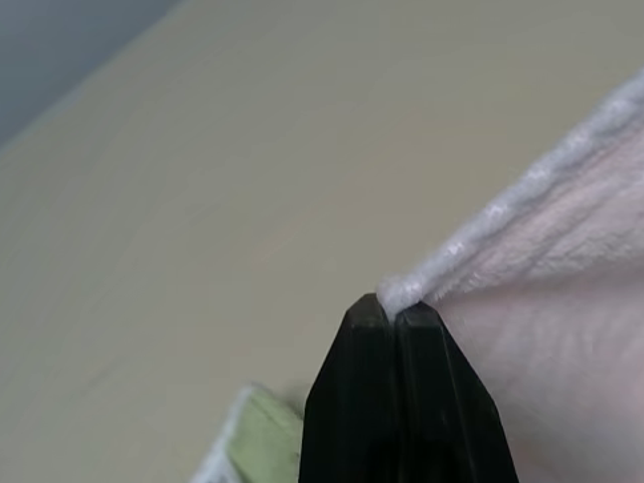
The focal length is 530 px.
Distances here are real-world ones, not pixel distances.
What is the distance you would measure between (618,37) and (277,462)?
0.33 meters

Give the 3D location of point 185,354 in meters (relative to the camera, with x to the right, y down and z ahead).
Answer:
(-0.094, 0.079, 0.363)

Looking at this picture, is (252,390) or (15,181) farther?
(15,181)

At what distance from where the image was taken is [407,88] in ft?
1.36

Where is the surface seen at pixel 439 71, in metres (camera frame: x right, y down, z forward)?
(0.091, -0.132, 0.407)

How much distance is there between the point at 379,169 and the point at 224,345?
16.3cm

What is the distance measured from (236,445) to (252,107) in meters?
0.36

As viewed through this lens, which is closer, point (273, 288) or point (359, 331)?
point (359, 331)

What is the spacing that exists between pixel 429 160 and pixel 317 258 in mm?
101

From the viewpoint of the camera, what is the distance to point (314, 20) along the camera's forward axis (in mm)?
562

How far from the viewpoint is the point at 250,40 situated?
612mm

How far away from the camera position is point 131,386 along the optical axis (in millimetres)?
371

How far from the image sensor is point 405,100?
0.41 meters

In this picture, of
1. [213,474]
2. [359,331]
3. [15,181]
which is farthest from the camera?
[15,181]

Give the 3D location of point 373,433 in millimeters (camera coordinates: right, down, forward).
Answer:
(7, 28, 75)

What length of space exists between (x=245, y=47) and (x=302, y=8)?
7.8cm

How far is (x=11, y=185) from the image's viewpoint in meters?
0.72

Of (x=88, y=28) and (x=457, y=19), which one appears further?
(x=88, y=28)

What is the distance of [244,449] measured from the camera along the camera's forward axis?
9.34 inches

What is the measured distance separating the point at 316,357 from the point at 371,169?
0.476ft

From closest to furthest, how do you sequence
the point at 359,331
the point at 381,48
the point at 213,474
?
the point at 359,331
the point at 213,474
the point at 381,48

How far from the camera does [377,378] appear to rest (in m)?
0.09

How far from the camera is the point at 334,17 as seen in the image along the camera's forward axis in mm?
544
